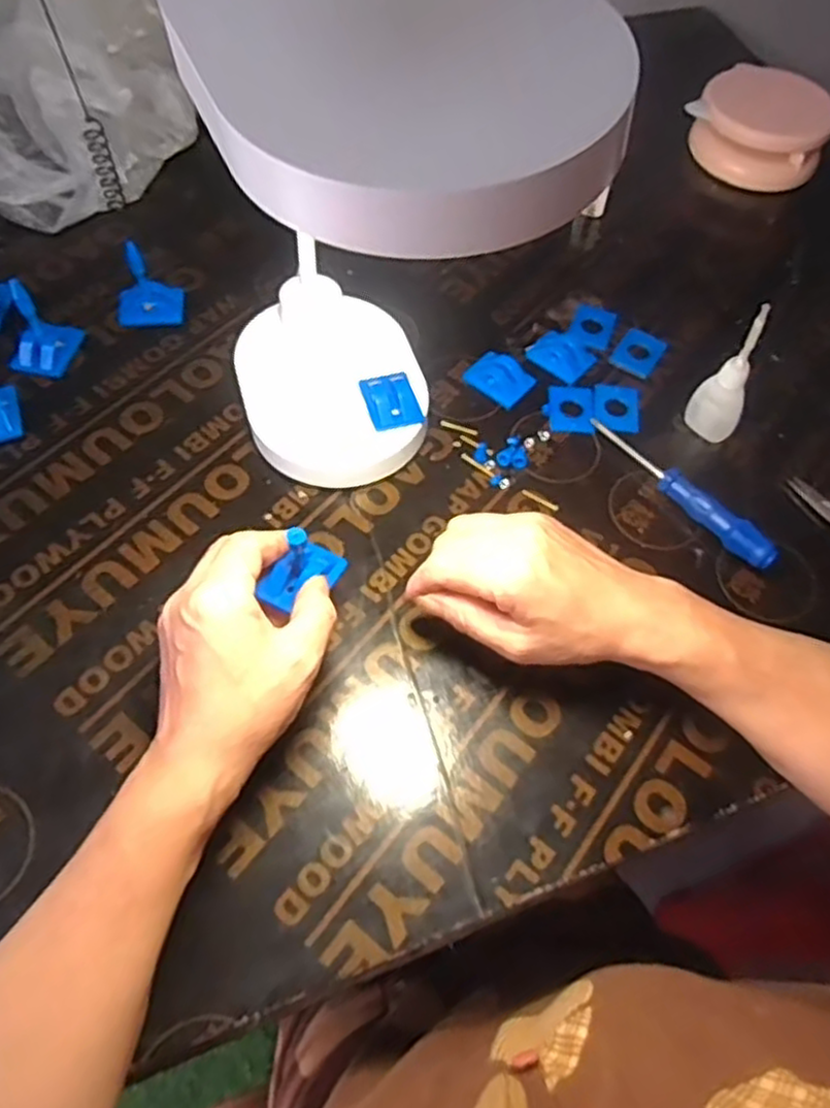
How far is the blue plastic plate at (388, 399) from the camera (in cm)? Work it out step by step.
Edge pixels: (382, 375), (401, 428)
True size ≈ 3.6 cm
Size in the image = √((401 − 382)² + (428 − 375)²) = 56 px
Focal length ≈ 740 px
Depth = focal length × true size / size in the image = 740 × 3.6 / 56 = 47.6 cm
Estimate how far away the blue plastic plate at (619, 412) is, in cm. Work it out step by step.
Edge pixels: (617, 385), (617, 432)
True size ≈ 3.4 cm
Size in the image = 432 − 385 = 47 px
Depth = focal length × true size / size in the image = 740 × 3.4 / 47 = 53.5 cm
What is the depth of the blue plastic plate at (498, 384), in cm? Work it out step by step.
Edge pixels: (478, 359), (519, 400)
True size ≈ 4.2 cm
Size in the image = √((519 − 478)² + (400 − 359)²) = 58 px
Depth = focal length × true size / size in the image = 740 × 4.2 / 58 = 53.6 cm
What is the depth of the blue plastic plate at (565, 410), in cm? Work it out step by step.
Edge pixels: (542, 409), (594, 409)
True size ≈ 3.7 cm
Size in the image = 594 − 542 = 52 px
Depth = focal length × true size / size in the image = 740 × 3.7 / 52 = 52.7 cm
